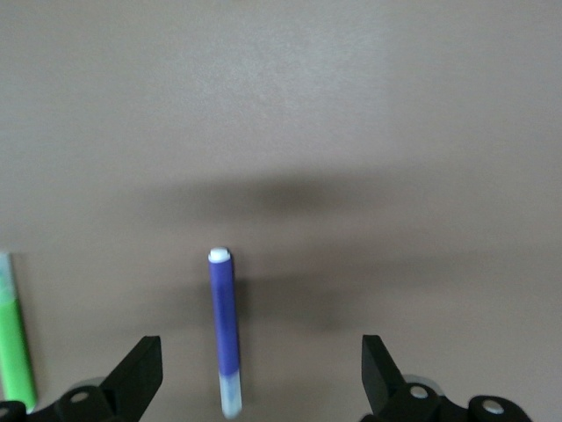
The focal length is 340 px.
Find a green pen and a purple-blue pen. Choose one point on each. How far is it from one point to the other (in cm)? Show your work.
Green pen: at (16, 338), depth ≈ 25.0 cm
Purple-blue pen: at (226, 338), depth ≈ 24.6 cm
Offset across the image ≈ 15.6 cm
Depth offset = 25.0 - 24.6 = 0.4 cm
Distance = √(offset across the image² + depth offset²) = √(15.6² + 0.4²) = 15.6 cm
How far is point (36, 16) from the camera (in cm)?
20.6
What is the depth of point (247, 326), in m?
0.252
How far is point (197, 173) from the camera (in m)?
0.227
